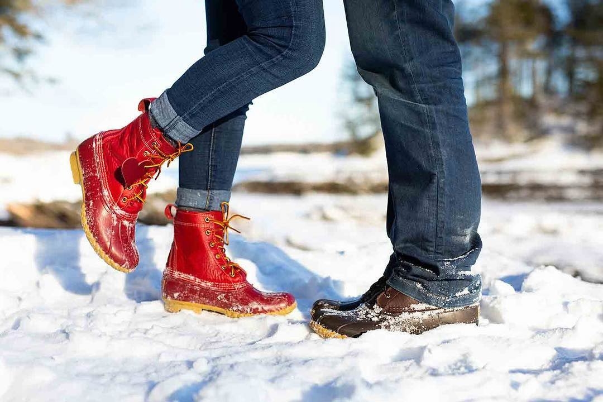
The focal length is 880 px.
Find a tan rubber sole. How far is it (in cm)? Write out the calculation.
Pixel: (227, 312)
Endpoints: (163, 305), (292, 310)
Span in pixels = √((292 − 163)² + (310 − 305)²) = 129 px
True span ≈ 26.5 cm
Depth = focal length × true span ÷ span in pixels = 880 × 26.5 ÷ 129 = 180.8 cm
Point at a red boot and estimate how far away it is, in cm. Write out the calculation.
Pixel: (119, 184)
Endpoints: (102, 258), (140, 101)
Span in pixels = √((140 − 102)² + (258 − 101)²) = 162 px
True span ≈ 31.0 cm
Depth = focal length × true span ÷ span in pixels = 880 × 31.0 ÷ 162 = 168.4 cm
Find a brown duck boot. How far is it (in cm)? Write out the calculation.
Pixel: (389, 316)
Endpoints: (310, 321), (479, 310)
Span in pixels = √((479 − 310)² + (321 − 310)²) = 169 px
True span ≈ 31.3 cm
Depth = focal length × true span ÷ span in pixels = 880 × 31.3 ÷ 169 = 163.0 cm
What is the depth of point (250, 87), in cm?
159.7
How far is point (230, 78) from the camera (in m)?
1.590
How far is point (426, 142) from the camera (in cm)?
157.7
